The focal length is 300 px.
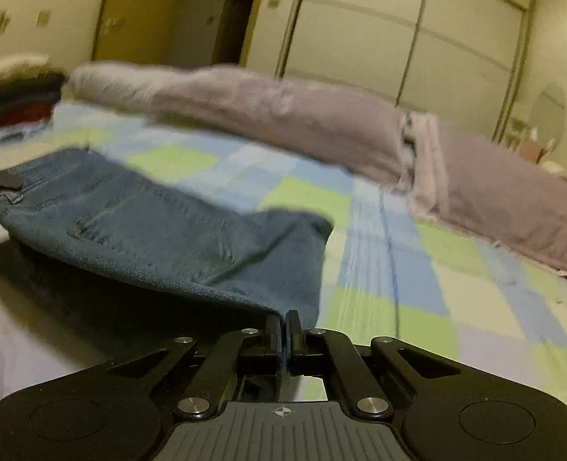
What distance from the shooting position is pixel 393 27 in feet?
5.772

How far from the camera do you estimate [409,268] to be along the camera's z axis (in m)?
0.351

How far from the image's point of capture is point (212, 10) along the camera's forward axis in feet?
8.892

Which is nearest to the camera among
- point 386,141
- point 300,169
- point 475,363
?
point 475,363

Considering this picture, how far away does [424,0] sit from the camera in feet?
5.229

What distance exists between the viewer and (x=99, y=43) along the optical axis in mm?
1546

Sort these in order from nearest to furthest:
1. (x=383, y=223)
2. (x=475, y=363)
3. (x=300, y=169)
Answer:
(x=475, y=363) < (x=383, y=223) < (x=300, y=169)

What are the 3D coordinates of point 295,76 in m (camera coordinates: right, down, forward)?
(0.095, -1.167, 2.102)

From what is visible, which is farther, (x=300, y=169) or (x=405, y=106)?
(x=405, y=106)

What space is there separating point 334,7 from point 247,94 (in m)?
1.757

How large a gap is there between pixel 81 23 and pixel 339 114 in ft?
6.530

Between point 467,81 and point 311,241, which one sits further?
point 467,81

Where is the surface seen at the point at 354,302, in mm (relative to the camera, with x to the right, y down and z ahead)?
(62, 63, 258)

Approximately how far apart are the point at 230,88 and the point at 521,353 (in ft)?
2.668

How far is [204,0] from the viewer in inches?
105.24

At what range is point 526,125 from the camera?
5.072 feet

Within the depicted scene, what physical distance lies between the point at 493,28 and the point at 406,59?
0.846 metres

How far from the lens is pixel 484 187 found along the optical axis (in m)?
0.637

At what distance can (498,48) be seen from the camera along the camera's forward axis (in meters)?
1.574

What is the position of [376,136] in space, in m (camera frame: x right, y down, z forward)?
(0.230, -0.234, 0.713)

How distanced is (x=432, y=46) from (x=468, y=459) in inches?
96.32

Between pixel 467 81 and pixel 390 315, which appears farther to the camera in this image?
pixel 467 81

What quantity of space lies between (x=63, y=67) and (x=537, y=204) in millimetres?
2537
